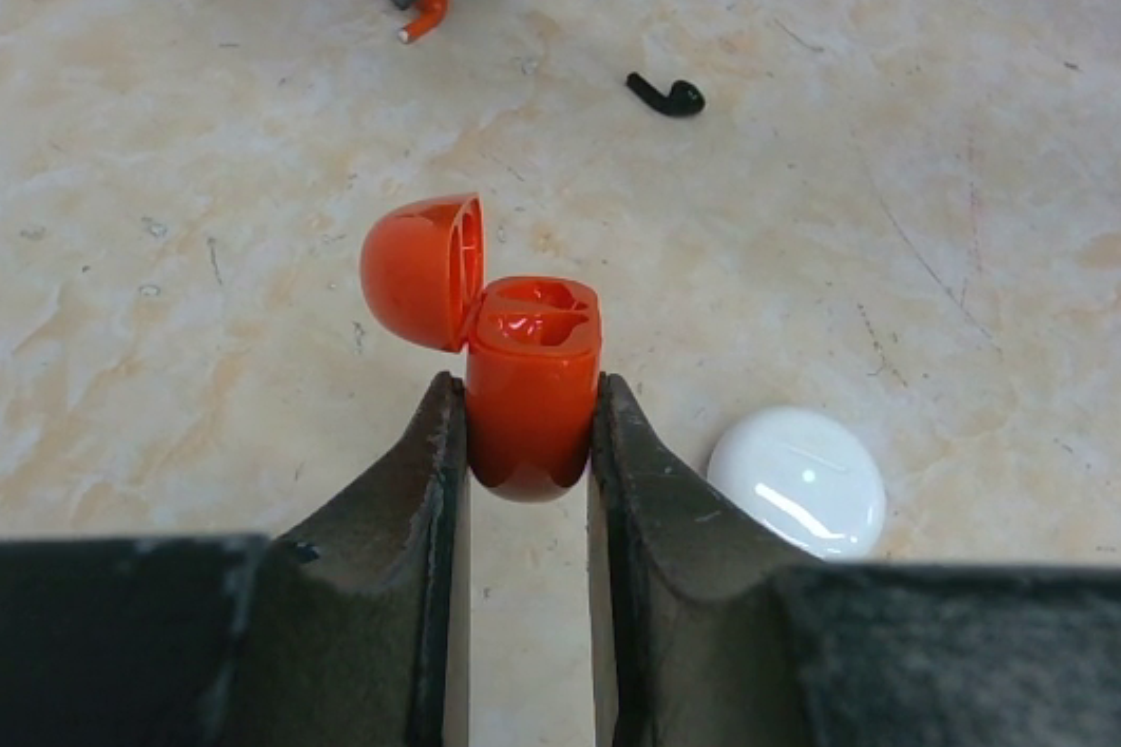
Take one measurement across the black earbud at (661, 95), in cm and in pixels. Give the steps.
Real size ~ 2.8 cm
Endpoints: (634, 91), (704, 103)
Size in the image = sqrt((704 - 634)**2 + (103 - 91)**2) = 71 px
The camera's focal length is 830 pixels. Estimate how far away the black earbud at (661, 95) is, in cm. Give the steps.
Depth = focal length * real size / size in the image = 830 * 2.8 / 71 = 32.7 cm
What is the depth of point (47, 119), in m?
0.295
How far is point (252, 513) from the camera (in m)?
0.226
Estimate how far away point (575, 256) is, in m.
0.283
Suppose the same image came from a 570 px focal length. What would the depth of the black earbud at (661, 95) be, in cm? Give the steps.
Depth = focal length * real size / size in the image = 570 * 2.8 / 71 = 22.5 cm
